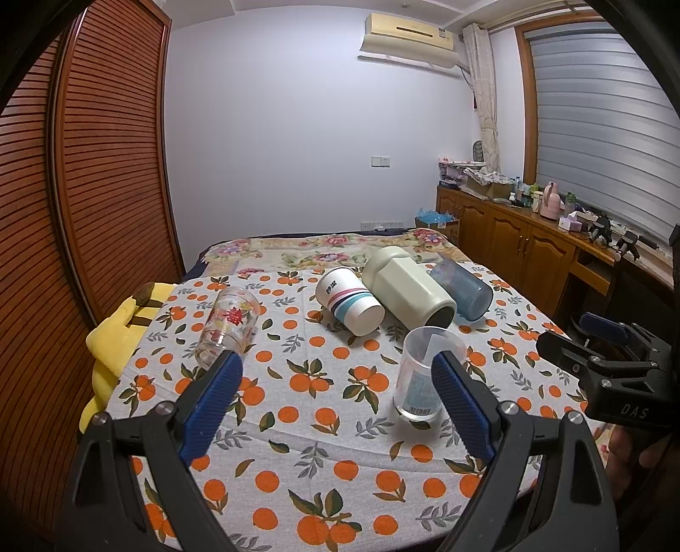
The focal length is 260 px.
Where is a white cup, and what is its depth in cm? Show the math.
Location: (341, 292)
Edges: (323, 274), (376, 327)
Size in the image = √((376 − 323)² + (327 − 274)²) = 75 px
Physical size ≈ 10.4 cm
Distance from the camera = focal length × physical size ÷ size in the image = 260 × 10.4 ÷ 75 = 36.1 cm
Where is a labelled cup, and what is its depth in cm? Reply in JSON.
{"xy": [230, 325], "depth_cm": 27.6}
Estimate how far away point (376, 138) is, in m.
2.005
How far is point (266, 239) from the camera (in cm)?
144.7
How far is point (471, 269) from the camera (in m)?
0.536
